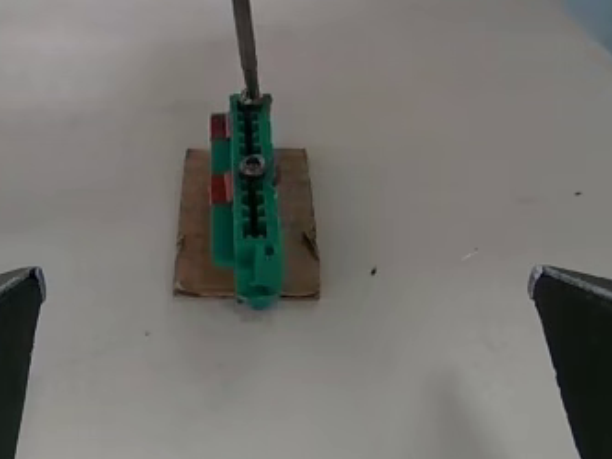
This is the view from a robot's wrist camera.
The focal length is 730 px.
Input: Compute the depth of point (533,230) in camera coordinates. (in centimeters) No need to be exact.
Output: 15 cm
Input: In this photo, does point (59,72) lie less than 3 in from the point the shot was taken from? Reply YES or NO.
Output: NO
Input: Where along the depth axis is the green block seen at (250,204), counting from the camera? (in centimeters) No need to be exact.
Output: 14 cm
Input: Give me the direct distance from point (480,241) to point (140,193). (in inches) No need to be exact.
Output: 3 in
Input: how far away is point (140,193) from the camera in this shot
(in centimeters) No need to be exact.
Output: 15 cm
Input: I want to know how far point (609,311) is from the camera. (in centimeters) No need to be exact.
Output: 9 cm
